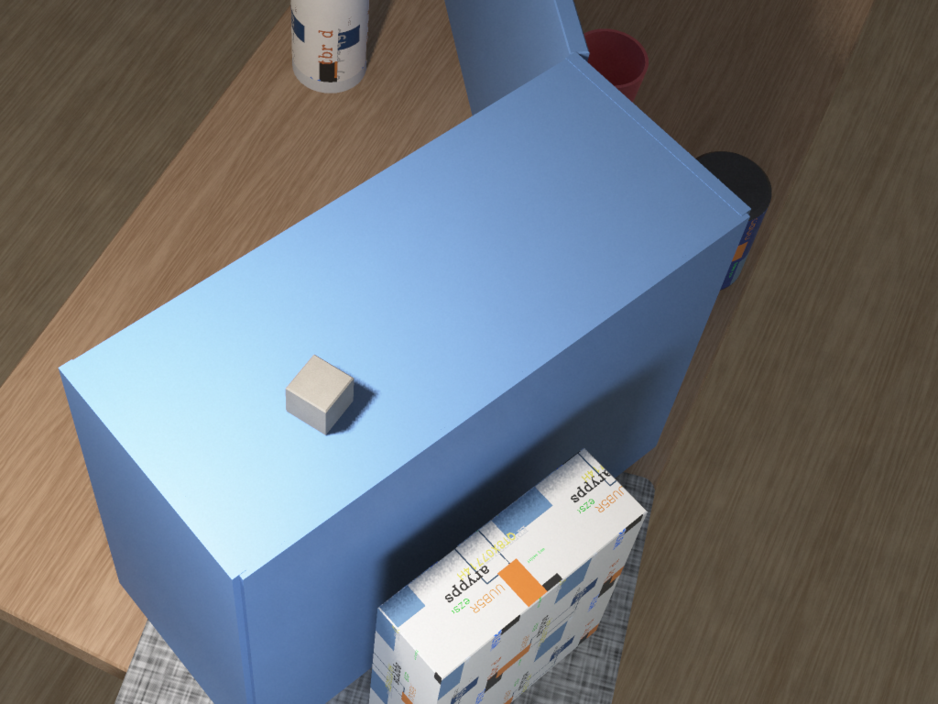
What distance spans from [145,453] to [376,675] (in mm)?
258

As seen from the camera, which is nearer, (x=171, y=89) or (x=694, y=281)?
(x=694, y=281)

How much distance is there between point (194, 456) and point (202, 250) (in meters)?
0.48

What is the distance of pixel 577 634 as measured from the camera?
1.09m

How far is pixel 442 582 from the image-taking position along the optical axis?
0.92m

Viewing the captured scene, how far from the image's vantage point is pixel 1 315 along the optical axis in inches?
90.79

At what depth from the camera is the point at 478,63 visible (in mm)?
1327

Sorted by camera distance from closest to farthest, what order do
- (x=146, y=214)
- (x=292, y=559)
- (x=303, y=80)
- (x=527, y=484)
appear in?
(x=292, y=559) < (x=527, y=484) < (x=146, y=214) < (x=303, y=80)

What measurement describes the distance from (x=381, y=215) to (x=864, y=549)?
4.892ft

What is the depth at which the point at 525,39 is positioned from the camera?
114.0cm

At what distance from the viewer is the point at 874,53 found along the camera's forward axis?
9.049 ft

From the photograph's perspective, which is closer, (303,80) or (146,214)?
(146,214)

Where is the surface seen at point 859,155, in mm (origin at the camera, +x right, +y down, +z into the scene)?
(684, -344, 2626)

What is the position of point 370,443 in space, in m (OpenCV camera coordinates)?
(-0.056, 0.052, 0.848)

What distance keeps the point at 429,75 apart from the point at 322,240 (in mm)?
530

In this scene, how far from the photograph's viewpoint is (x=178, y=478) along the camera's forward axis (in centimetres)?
82.6

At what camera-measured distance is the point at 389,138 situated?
1366 millimetres

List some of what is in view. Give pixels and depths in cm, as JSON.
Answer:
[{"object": "block", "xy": [319, 394], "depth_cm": 83.0}]
